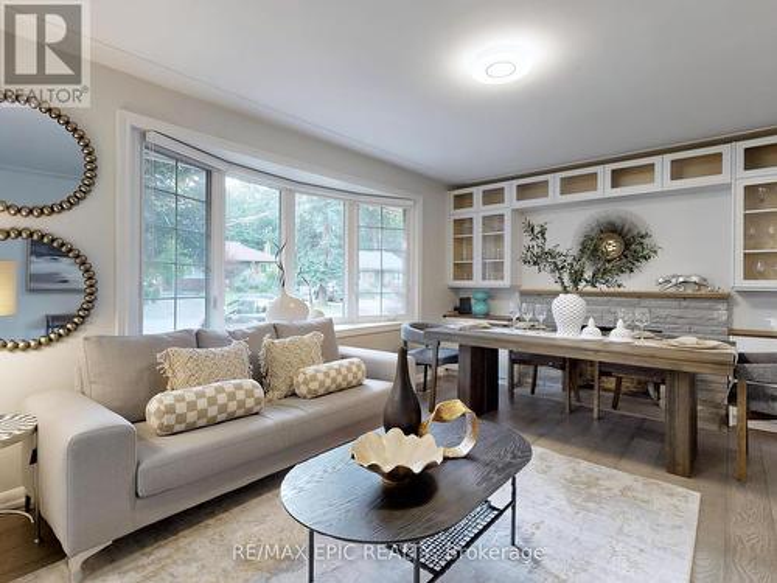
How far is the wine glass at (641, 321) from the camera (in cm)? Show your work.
Endpoints: (641, 308), (641, 337)
Physical span ≈ 21.3 cm
Span in the image = 337 − 308 = 29 px
Focal length ≈ 400 px
Distance = focal length × physical span ÷ span in the image = 400 × 21.3 ÷ 29 = 293.8 cm
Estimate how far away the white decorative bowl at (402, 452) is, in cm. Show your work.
Endpoints: (357, 464), (432, 435)
Physical span ≈ 30.0 cm
Span in the image = √((432 − 357)² + (464 − 435)²) = 80 px
Distance = focal length × physical span ÷ span in the image = 400 × 30.0 ÷ 80 = 150.0 cm
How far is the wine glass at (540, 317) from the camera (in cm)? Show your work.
Endpoints: (540, 303), (540, 328)
Physical span ≈ 20.5 cm
Span in the image = 328 − 303 = 25 px
Distance = focal length × physical span ÷ span in the image = 400 × 20.5 ÷ 25 = 328.0 cm
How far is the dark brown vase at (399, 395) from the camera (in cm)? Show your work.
Endpoints: (403, 346), (387, 431)
Physical span ≈ 35.7 cm
Span in the image = √((403 − 387)² + (431 − 346)²) = 86 px
Distance = focal length × physical span ÷ span in the image = 400 × 35.7 ÷ 86 = 166.0 cm
